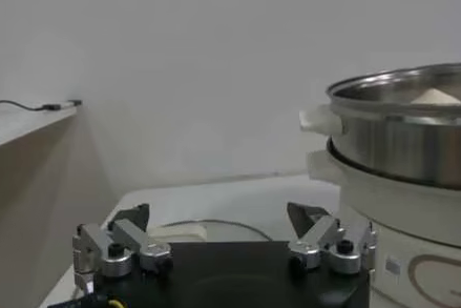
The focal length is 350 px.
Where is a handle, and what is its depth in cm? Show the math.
Location: (320, 121)
Opposite edges: (299, 120), (340, 120)
Apparent span = 340 - 299 = 41 px
Actual span ≈ 4.5 cm
Distance = focal length × actual span / apparent span = 350 × 4.5 / 41 = 38.4 cm
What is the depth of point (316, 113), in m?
0.406
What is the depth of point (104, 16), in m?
0.720
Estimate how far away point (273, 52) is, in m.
0.699
